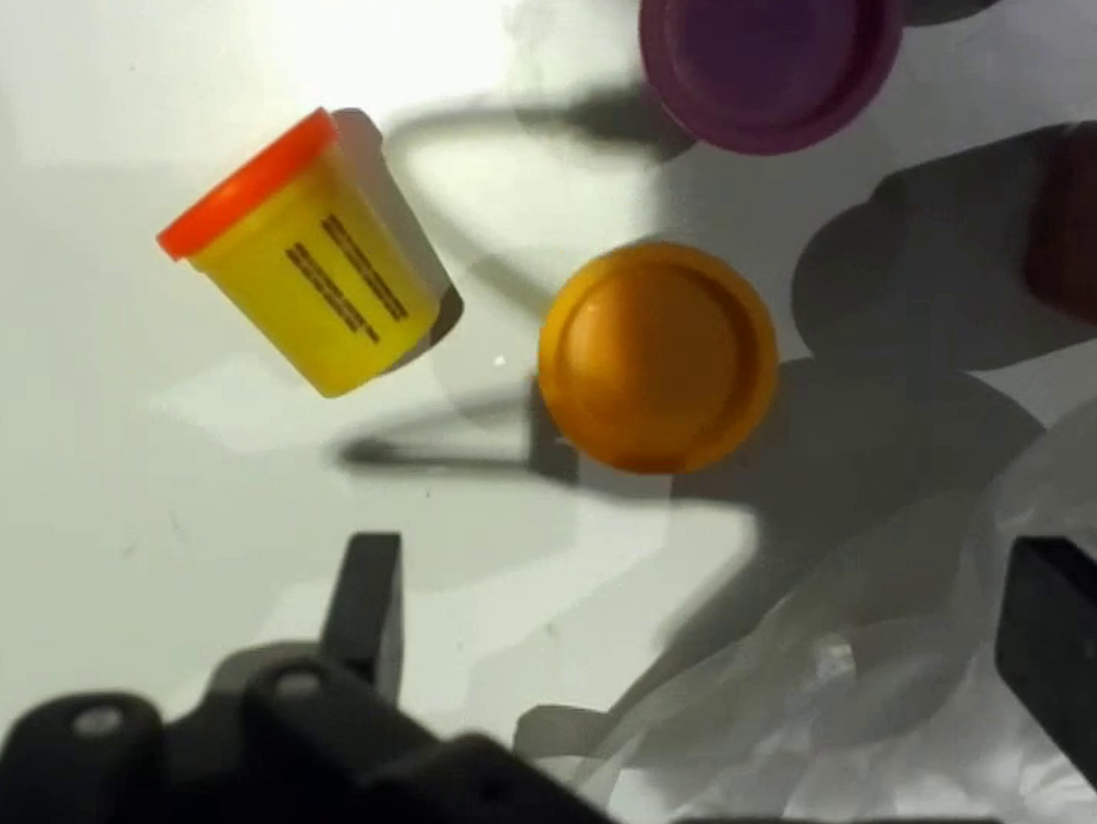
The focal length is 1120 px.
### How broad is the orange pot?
around 5.1 cm

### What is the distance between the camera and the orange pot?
around 24.4 cm

